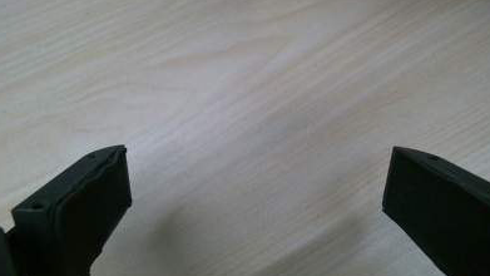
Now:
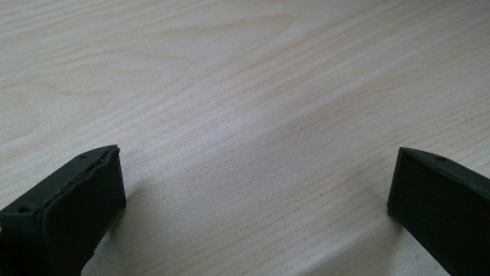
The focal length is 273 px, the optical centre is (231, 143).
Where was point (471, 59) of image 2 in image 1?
[462, 70]
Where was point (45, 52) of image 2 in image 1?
[59, 90]
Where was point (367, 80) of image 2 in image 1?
[361, 99]
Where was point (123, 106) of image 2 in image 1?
[135, 139]
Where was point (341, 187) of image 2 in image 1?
[337, 207]
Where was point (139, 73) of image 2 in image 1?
[147, 106]
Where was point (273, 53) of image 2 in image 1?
[270, 77]
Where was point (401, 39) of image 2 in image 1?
[394, 53]
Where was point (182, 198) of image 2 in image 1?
[194, 225]
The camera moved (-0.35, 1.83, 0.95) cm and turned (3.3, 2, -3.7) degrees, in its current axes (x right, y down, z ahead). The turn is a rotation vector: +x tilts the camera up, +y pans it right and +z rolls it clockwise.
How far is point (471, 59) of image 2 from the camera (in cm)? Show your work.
Match in image 1: (462, 70)
Lens distortion: small
Corrected for the turn = (462, 70) rotated by (-3.3, -2, 3.7) degrees = (447, 102)
Parallax in y = 102 - 59 = 43 px
Pixels from centre = 102 - 143 = -41 px
Depth = (focal length · move down - pixels from centre · move ahead) / parallax = (273 · 1.83 - (-41) · 0.95) / 43 = (499.59 - (-38.95)) / 43 = 538.54 / 43 = 12.5 cm
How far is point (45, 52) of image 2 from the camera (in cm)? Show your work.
Match in image 1: (59, 90)
Lens distortion: small
Corrected for the turn = (59, 90) rotated by (-3.3, -2, 3.7) degrees = (51, 94)
Parallax in y = 94 - 52 = 42 px
Pixels from centre = 94 - 143 = -49 px
Depth = (focal length · move down - pixels from centre · move ahead) / parallax = (273 · 1.83 - (-49) · 0.95) / 42 = (499.59 - (-46.55)) / 42 = 546.14 / 42 = 13.0 cm
